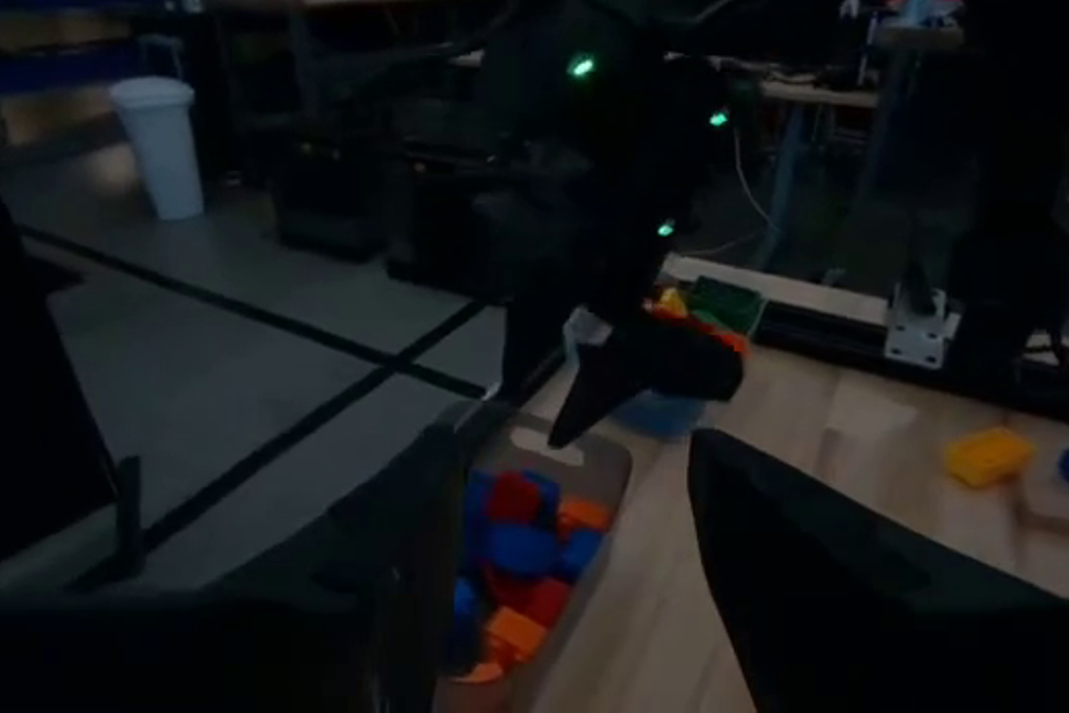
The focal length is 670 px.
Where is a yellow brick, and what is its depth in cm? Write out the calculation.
Location: (987, 457)
Edge pixels: (982, 431), (998, 482)
Size in pixels = sqrt((998 - 982)^2 + (482 - 431)^2) = 53 px
Actual size: about 4.2 cm
Distance from the camera = focal length * actual size / size in pixels = 670 * 4.2 / 53 = 53.1 cm
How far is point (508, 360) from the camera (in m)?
0.417
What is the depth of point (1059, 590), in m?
0.438
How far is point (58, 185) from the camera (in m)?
3.590
